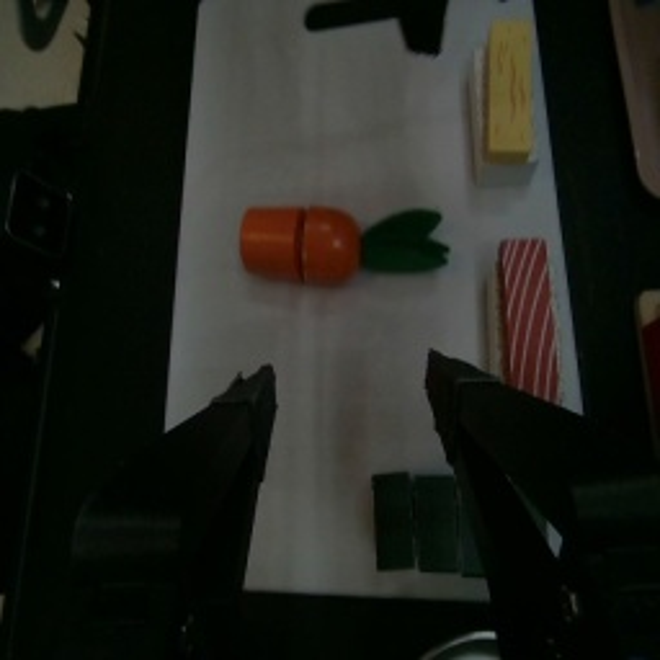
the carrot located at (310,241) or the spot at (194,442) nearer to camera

The spot at (194,442).

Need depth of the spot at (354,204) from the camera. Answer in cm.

30.4 cm.

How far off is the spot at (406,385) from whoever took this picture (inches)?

10.5 in.

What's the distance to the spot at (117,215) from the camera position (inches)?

13.3 in.

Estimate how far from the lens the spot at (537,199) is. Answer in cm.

28.2 cm.

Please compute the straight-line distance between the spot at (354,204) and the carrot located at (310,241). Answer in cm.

5.4 cm.

